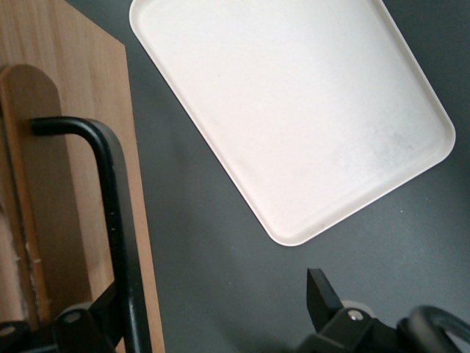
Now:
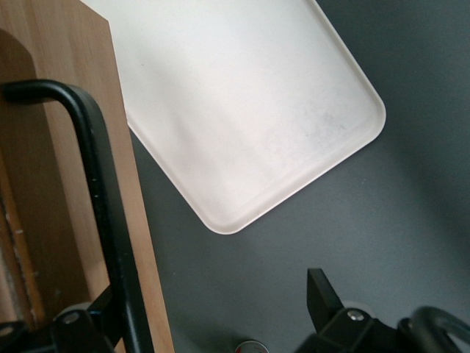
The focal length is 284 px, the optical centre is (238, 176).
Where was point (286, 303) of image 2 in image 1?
hidden
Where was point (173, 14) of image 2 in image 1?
[255, 29]
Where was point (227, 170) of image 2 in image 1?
[294, 183]
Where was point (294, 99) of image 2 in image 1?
[366, 118]
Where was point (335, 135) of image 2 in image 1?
[402, 154]
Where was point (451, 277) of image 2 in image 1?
out of view
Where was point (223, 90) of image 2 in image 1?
[297, 105]
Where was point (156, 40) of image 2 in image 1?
[235, 52]
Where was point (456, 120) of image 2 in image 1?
out of view
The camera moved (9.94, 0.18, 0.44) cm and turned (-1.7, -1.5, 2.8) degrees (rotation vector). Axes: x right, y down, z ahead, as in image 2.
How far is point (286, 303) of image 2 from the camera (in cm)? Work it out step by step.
Match in image 1: hidden, so can't triangulate
Depth by eye ≈ 40.3 cm
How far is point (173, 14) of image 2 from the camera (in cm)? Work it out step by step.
Match in image 1: (255, 29)
Lens distortion: small
Without the rotation = (255, 29) rotated by (1.7, 1.5, -2.8) degrees = (255, 17)
Shift in x = 255 − 173 = 82 px
Pixels from centre = 255 − 238 = 17 px
Depth = (focal length × move right − pixels from centre × move ahead) ÷ shift = (284 × 9.94 − 17 × 0.44) ÷ 82 = (2822.96 − 7.48) ÷ 82 = 2815.48 ÷ 82 = 34.3 cm
